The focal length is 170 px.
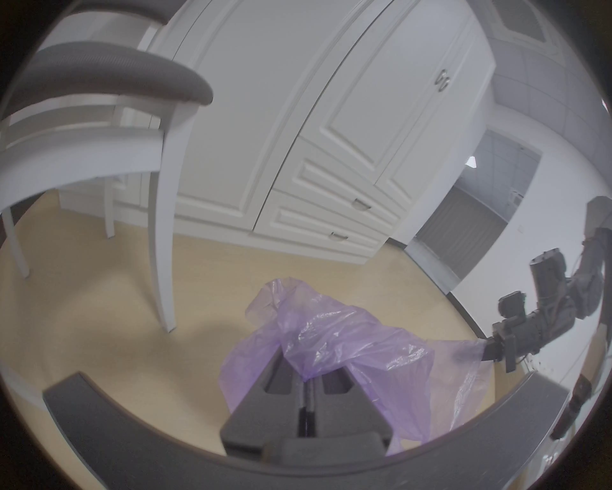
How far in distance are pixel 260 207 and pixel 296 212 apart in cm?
13.7

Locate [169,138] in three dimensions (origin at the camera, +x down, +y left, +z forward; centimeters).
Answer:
(-9.8, 12.5, 10.7)

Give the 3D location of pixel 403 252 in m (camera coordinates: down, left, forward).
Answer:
(0.102, -1.440, 2.227)

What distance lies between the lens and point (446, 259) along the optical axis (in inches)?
185.14

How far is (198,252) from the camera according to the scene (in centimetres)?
49.9

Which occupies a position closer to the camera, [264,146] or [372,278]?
[264,146]

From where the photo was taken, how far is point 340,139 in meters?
0.485

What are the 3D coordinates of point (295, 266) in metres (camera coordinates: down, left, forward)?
(0.091, 0.046, 0.717)

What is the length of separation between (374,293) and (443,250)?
625.9 cm

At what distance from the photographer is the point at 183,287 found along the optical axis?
1.246 ft

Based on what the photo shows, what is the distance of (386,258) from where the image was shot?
4.978 feet

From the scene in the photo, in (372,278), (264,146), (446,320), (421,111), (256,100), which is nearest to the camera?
(256,100)

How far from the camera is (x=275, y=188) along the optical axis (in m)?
0.527

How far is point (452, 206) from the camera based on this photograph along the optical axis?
485.0 cm

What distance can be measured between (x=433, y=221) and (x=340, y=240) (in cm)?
663.7

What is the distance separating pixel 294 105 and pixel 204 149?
276 mm

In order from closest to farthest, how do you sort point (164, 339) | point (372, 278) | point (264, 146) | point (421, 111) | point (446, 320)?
1. point (164, 339)
2. point (264, 146)
3. point (421, 111)
4. point (372, 278)
5. point (446, 320)

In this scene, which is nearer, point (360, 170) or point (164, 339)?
point (164, 339)

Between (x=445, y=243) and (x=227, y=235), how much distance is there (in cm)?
703.4

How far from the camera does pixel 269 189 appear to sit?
0.527 metres

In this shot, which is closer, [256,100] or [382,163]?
[256,100]

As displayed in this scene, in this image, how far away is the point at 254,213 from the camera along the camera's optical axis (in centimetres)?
56.2

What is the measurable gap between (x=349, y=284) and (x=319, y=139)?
0.664 m
